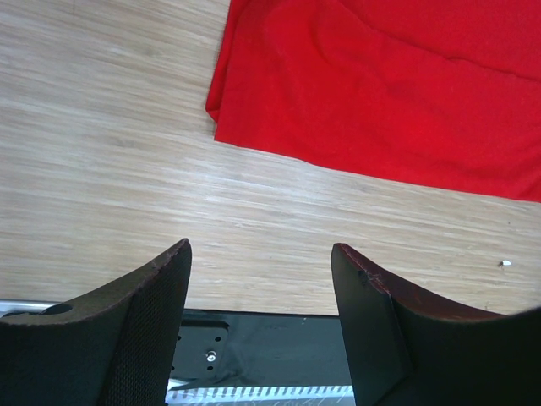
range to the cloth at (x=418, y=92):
30 centimeters
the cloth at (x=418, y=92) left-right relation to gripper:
right
